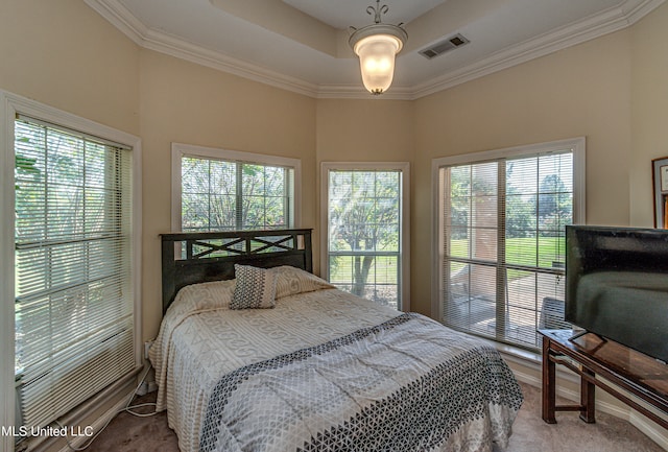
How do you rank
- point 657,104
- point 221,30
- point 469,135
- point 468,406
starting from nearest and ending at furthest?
point 468,406
point 657,104
point 221,30
point 469,135

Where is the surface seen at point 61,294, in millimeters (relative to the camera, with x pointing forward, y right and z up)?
(1768, -1628, -411)

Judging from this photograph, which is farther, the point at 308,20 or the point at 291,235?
the point at 291,235

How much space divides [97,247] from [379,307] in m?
2.10

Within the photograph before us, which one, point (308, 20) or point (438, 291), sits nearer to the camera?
point (308, 20)

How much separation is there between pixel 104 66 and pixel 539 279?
3.77 meters

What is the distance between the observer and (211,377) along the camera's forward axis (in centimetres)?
147

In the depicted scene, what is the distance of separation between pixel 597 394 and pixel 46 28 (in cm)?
435

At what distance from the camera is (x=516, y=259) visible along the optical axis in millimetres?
2736

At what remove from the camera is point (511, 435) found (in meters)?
1.98

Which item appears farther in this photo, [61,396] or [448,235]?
[448,235]

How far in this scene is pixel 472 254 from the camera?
3049 mm

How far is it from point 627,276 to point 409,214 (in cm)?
198

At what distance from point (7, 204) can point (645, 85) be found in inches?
151

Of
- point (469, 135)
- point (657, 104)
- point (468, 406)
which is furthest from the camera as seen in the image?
point (469, 135)

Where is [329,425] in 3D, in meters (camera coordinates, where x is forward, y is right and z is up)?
(1.13, -0.02, -0.76)

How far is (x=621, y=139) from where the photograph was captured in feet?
7.07

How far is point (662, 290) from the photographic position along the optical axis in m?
1.55

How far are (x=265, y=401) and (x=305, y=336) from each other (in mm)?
654

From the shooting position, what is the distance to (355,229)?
137 inches

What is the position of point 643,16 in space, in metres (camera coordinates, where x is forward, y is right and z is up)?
(2.01, 2.10, 1.42)

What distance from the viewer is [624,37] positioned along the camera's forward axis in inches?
84.1

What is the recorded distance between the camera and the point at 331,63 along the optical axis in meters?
2.90
